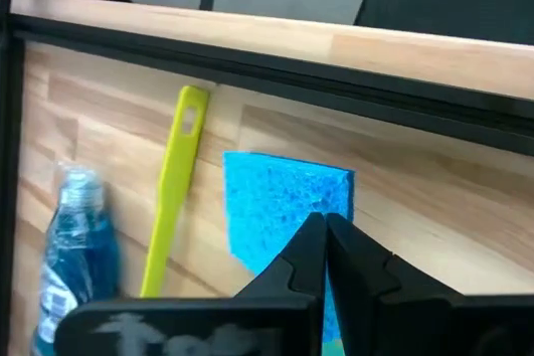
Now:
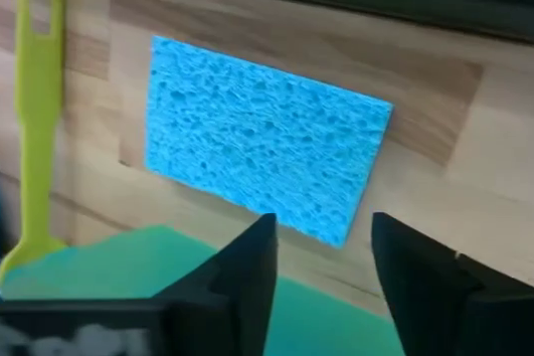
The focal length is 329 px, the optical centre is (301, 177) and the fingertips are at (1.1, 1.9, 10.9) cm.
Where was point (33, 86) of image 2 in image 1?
[173, 173]
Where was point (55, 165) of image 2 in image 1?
[175, 236]
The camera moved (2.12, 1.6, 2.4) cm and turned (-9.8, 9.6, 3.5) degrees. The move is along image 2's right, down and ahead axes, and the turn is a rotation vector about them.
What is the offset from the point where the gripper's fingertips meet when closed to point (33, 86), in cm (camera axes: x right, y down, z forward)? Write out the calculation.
Match in image 1: (173, 173)
Lens distortion: small
Corrected for the turn = (173, 173) rotated by (9.8, -9.6, -3.5) degrees = (100, 124)
Parallax in x = 100 - 33 = 67 px
Pixels from centre = 100 - 301 = -201 px
Depth = (focal length * move right - pixels from centre * move ahead) / parallax = (329 * 2.12 - (-201) * 2.4) / 67 = (697.48 - (-482.4)) / 67 = 1179.88 / 67 = 17.6 cm
Right of the camera ≈ -14.5 cm
Down from the camera ≈ -4.9 cm
From the fingertips = (right, down, depth) - fingertips = (-14.5, -4.9, 17.6) - (1.1, 1.9, 10.9) = (-15.6, -6.8, 6.7) cm
Between the fingers? no
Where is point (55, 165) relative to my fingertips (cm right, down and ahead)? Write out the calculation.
Match in image 1: (175, 236)
Lens distortion: small
Corrected for the turn = (175, 236) rotated by (9.8, -9.6, -3.5) degrees = (112, 191)
Parallax in x = 112 - 55 = 57 px
Pixels from centre = 112 - 301 = -189 px
Depth = (focal length * move right - pixels from centre * move ahead) / parallax = (329 * 2.12 - (-189) * 2.4) / 57 = (697.48 - (-453.6)) / 57 = 1151.08 / 57 = 20.2 cm
Right of the camera ≈ -15.3 cm
Down from the camera ≈ -0.7 cm
From the fingertips = (right, down, depth) - fingertips = (-15.3, -0.7, 20.2) - (1.1, 1.9, 10.9) = (-16.4, -2.6, 9.3) cm
Between the fingers? no
